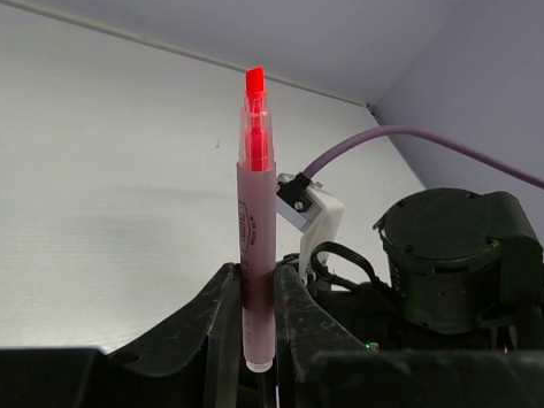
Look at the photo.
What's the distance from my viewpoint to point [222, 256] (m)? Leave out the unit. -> 0.45
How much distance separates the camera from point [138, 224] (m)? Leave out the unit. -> 0.41
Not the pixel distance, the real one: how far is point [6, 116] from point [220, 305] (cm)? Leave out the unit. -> 40
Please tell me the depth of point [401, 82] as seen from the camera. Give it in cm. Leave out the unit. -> 98
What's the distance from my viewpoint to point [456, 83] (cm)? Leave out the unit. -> 88
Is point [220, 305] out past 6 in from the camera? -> No
